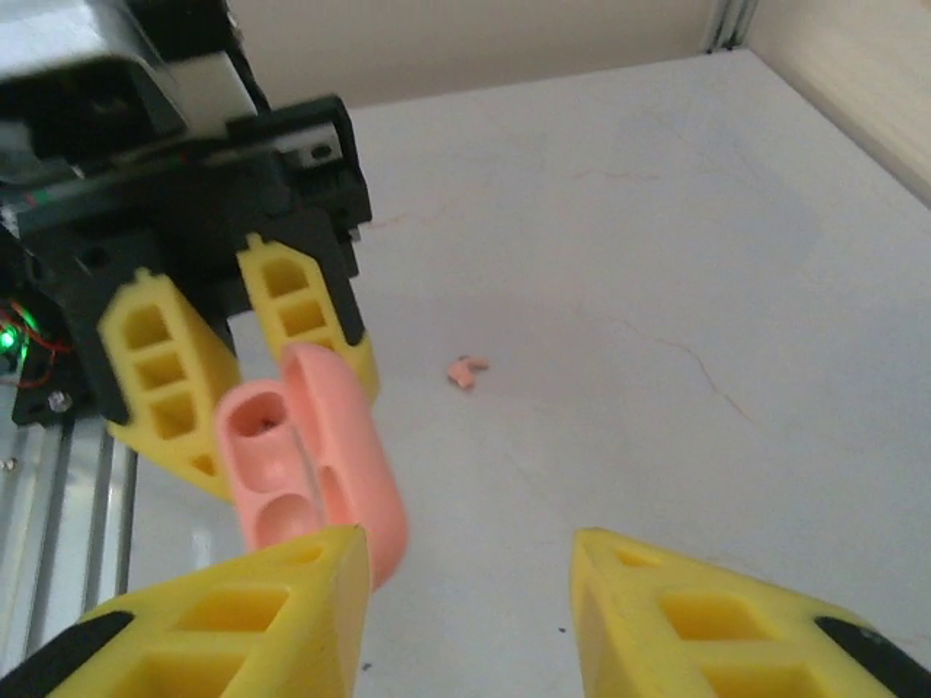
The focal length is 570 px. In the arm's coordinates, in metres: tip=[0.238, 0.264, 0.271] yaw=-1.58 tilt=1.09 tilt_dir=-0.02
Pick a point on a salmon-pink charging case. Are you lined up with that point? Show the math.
Salmon-pink charging case: at (306, 461)
Going straight down, the gripper lands at: (457, 696)
Error right in the image ≈ -0.039 m
Error up in the image ≈ 0.031 m
Image right, in the arm's axes = (cos(yaw), sin(yaw)) = (cos(-1.58), sin(-1.58)) = (-0.009, -1.000)
Image up, in the arm's axes = (-sin(yaw), cos(yaw)) = (1.000, -0.009)
Move = error right · image right + error up · image up = -0.039 · (-0.009, -1.000) + 0.031 · (1.000, -0.009) = (0.031, 0.039) m
New position = tip + move = (0.238, 0.264) + (0.031, 0.039) = (0.269, 0.303) m
Distance to move = √(0.031² + 0.039²) = 0.050 m
Lined up (within 0.02 m)? 0.050 ≥ 0.02, so no
